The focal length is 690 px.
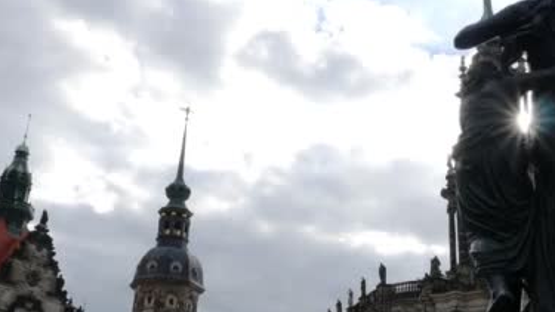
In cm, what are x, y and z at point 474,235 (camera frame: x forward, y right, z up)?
(524, 153, -62)

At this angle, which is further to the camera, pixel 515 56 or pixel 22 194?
pixel 22 194

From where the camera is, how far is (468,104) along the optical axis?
5.48 meters

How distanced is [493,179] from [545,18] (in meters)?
1.50

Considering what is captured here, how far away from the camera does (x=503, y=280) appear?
16.2 ft

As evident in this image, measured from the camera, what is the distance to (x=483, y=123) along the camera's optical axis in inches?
209

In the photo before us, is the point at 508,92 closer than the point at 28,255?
Yes

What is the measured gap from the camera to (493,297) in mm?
4873

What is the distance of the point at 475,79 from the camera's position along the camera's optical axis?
5.56 metres

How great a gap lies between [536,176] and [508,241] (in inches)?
23.9

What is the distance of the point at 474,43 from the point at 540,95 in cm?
73

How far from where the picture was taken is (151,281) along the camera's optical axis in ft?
232

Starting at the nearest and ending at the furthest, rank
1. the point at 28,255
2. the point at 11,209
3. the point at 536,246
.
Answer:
the point at 536,246 → the point at 28,255 → the point at 11,209

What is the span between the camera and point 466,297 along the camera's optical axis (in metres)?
42.5

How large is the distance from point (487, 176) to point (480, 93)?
70cm

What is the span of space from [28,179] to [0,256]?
1864cm

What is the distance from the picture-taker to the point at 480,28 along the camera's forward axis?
5.75m

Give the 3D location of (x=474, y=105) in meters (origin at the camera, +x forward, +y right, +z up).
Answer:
(5.44, 1.58, 0.40)

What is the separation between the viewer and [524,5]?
5.69 m

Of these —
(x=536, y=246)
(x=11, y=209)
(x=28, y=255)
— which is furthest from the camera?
(x=11, y=209)

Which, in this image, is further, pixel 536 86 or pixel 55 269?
pixel 55 269

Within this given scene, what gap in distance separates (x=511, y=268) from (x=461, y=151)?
996 millimetres

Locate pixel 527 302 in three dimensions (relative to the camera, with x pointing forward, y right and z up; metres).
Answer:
(5.16, 1.93, -1.13)
